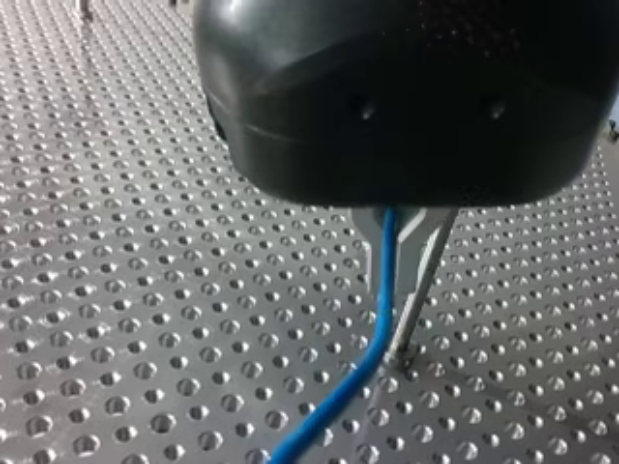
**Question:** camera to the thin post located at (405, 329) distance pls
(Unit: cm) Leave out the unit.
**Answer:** 27.3

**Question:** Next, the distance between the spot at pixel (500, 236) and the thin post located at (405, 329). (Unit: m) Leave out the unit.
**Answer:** 0.155

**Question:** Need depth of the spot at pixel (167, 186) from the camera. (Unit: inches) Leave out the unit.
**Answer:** 14.7

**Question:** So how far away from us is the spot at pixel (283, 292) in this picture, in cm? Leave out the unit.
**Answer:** 31.0

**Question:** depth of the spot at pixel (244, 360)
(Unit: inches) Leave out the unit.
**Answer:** 10.5

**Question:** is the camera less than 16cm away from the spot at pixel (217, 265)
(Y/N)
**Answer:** N

